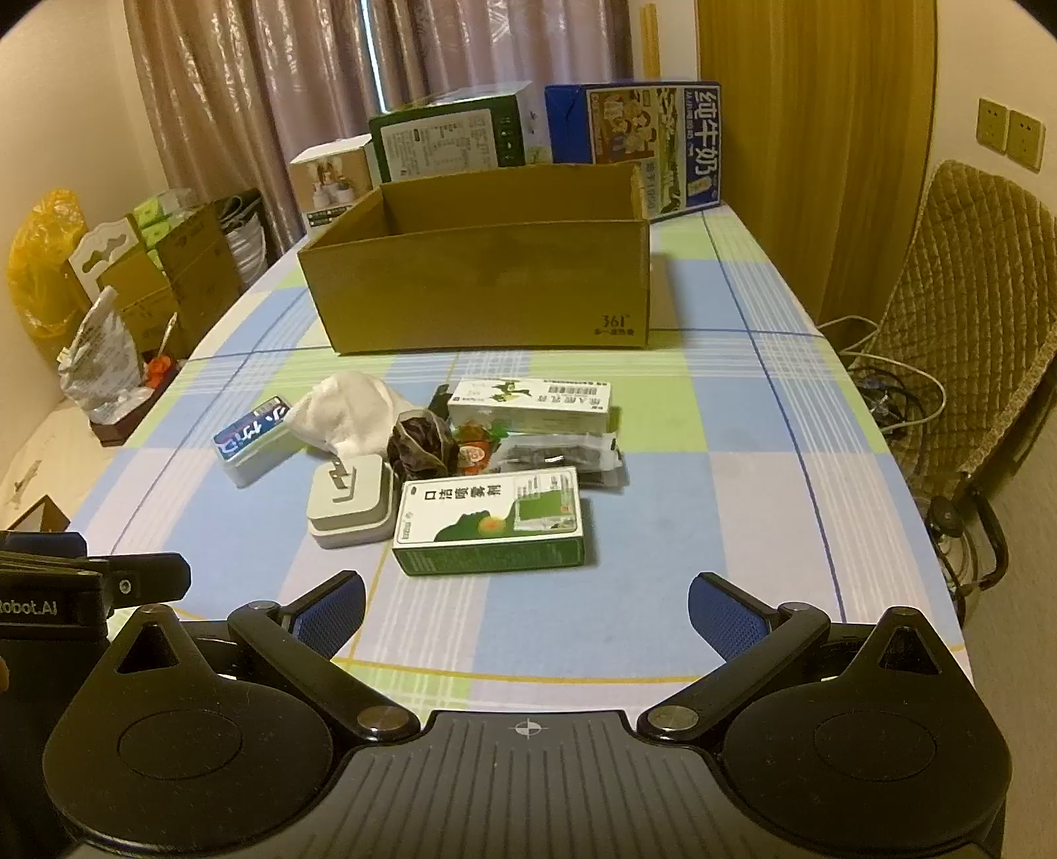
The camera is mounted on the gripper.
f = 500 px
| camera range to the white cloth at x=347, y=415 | 37.6 centimetres |
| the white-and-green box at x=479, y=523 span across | 6.3 centimetres |
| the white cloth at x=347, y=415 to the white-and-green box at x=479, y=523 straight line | 15.6 centimetres |
